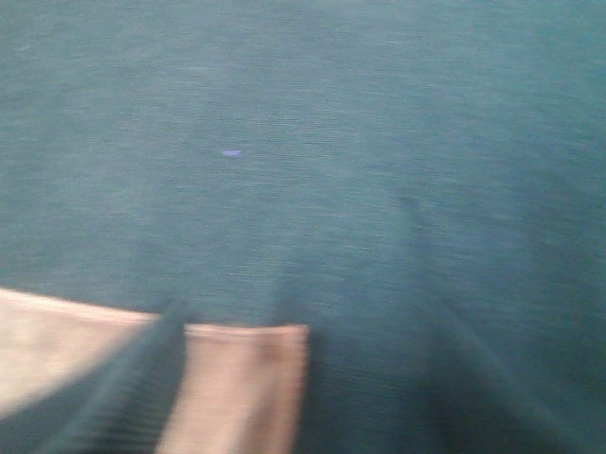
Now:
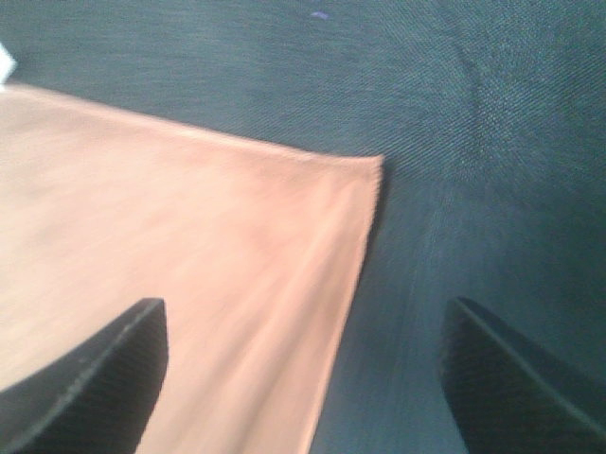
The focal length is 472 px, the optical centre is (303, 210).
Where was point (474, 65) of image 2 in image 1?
[418, 202]
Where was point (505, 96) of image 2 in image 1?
[462, 238]
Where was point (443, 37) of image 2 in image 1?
[377, 172]
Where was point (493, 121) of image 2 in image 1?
[452, 269]
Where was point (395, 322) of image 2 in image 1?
out of view
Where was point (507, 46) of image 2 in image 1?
[455, 179]
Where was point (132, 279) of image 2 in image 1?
out of view
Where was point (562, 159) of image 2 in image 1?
[555, 318]
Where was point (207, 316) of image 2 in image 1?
out of view
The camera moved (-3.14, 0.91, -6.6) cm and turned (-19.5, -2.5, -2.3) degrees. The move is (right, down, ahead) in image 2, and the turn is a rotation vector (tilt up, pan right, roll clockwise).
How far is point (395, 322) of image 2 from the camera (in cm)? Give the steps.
Same point in image 1: out of view, so can't triangulate
Depth by eye ≈ 22.3 cm
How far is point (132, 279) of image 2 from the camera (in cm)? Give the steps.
Same point in image 1: out of view, so can't triangulate
Depth by eye ≈ 24.3 cm
